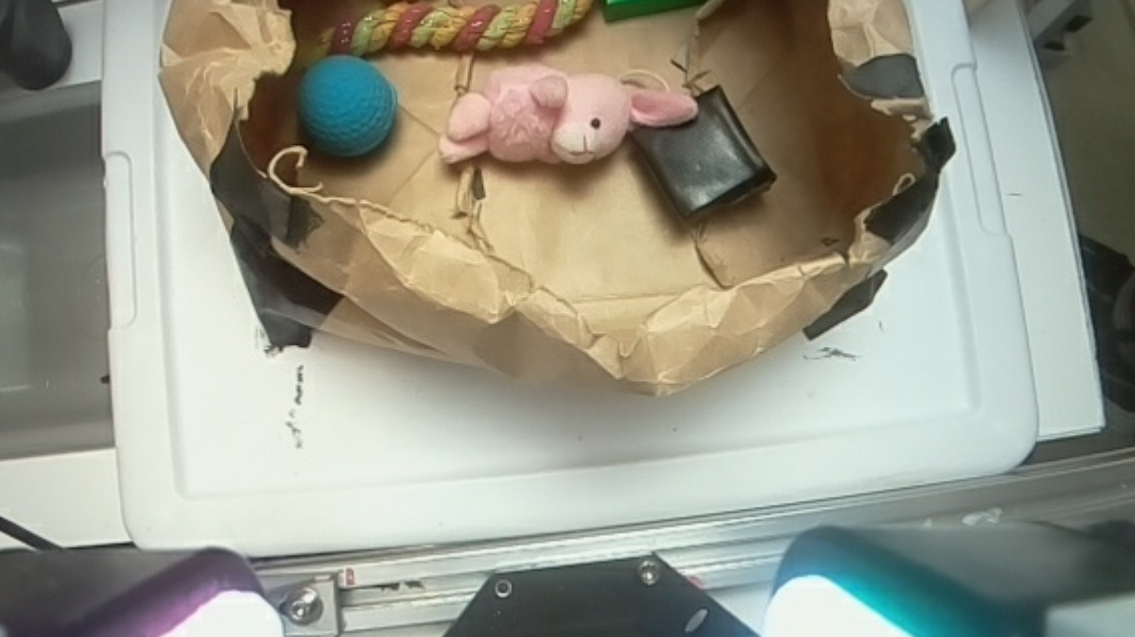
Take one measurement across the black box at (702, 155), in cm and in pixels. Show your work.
True size ≈ 3.9 cm
Edge pixels: (685, 125), (730, 205)
Apparent size = sqrt((730 - 685)^2 + (205 - 125)^2) = 92 px
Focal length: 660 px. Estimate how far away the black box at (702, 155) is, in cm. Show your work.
Distance = focal length * true size / apparent size = 660 * 3.9 / 92 = 28.0 cm
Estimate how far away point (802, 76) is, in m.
0.29
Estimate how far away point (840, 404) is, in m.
0.30
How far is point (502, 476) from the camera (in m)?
0.30
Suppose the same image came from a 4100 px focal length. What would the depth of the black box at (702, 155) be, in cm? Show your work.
Distance = focal length * true size / apparent size = 4100 * 3.9 / 92 = 173.8 cm
